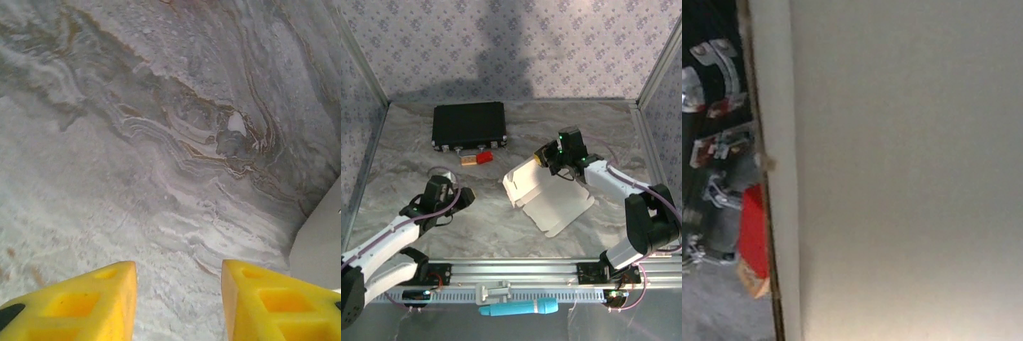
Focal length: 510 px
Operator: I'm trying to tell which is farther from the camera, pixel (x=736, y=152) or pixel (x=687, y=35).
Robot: pixel (x=736, y=152)
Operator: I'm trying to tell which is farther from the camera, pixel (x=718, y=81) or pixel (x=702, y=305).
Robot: pixel (x=702, y=305)
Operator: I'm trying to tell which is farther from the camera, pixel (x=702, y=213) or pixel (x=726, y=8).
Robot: pixel (x=702, y=213)
